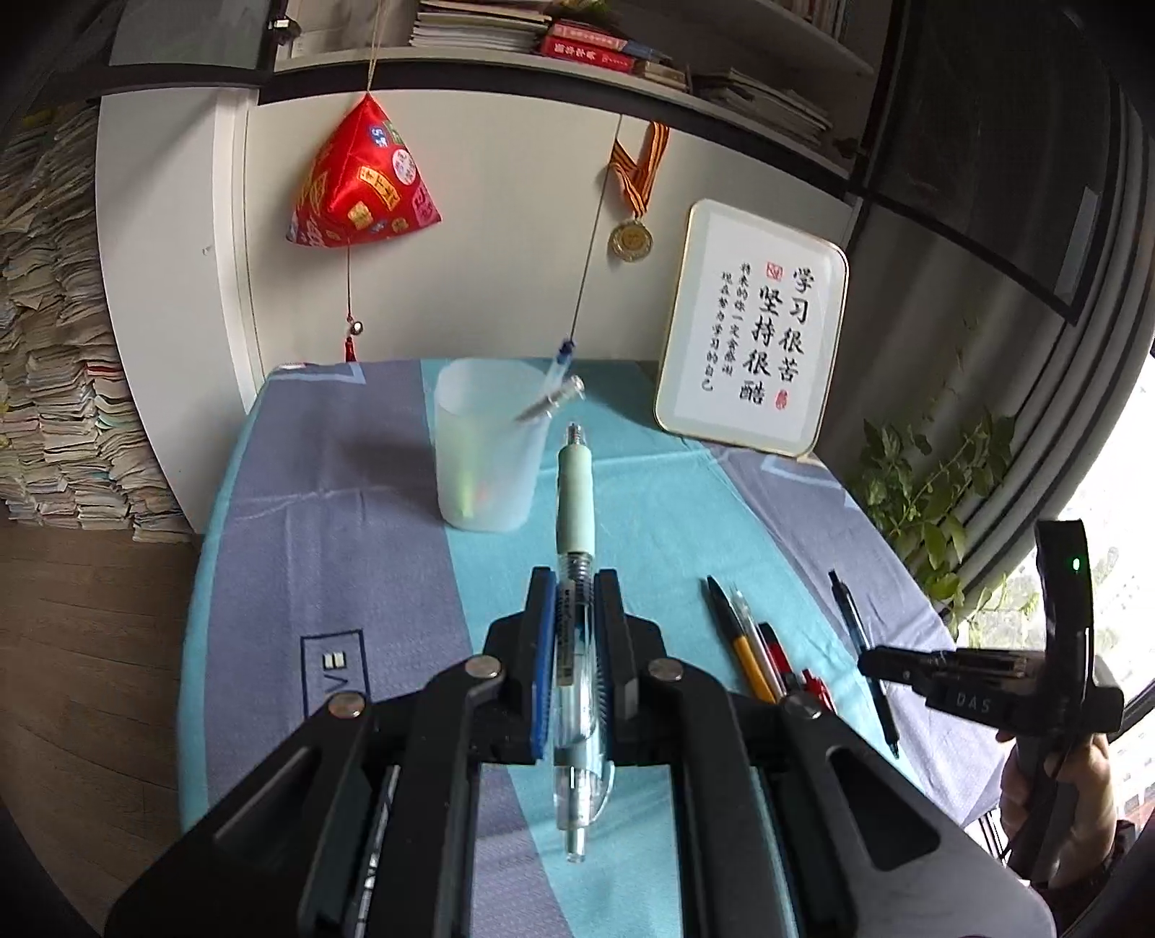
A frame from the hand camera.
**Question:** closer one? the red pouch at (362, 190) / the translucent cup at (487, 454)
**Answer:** The translucent cup.

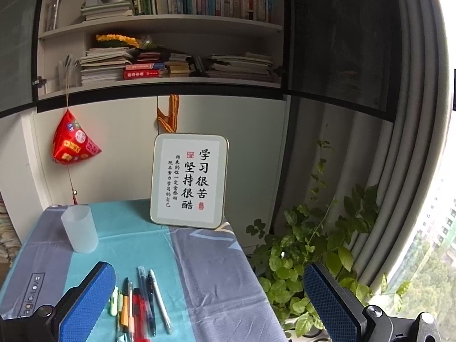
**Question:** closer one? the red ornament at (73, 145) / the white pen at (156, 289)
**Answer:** The white pen.

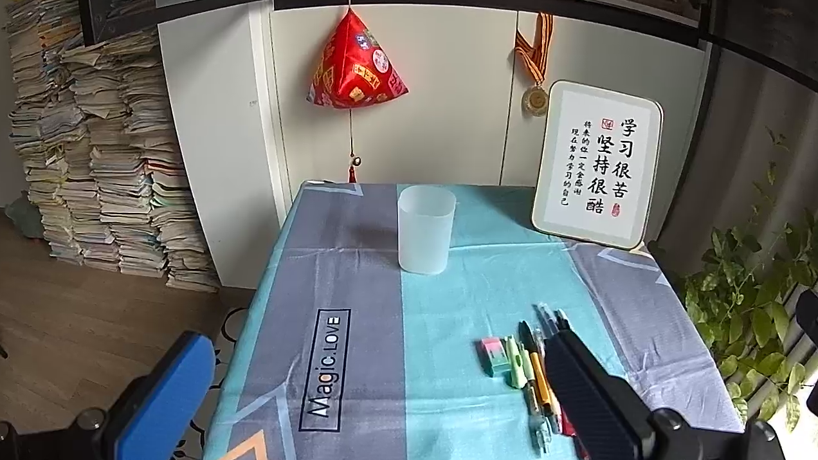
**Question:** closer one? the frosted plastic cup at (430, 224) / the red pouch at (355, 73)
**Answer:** The frosted plastic cup.

